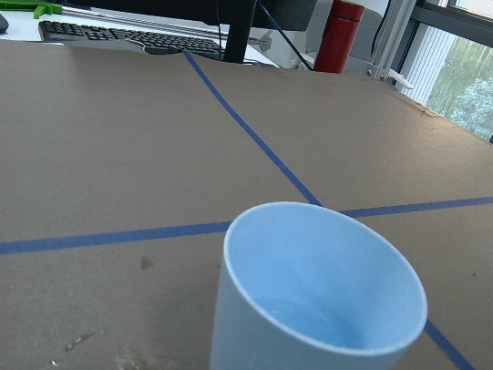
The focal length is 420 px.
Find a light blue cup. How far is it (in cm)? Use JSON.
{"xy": [319, 295], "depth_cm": 20.1}
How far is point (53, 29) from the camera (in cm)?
90.5
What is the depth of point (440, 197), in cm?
42.8
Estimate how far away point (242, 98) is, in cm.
55.0
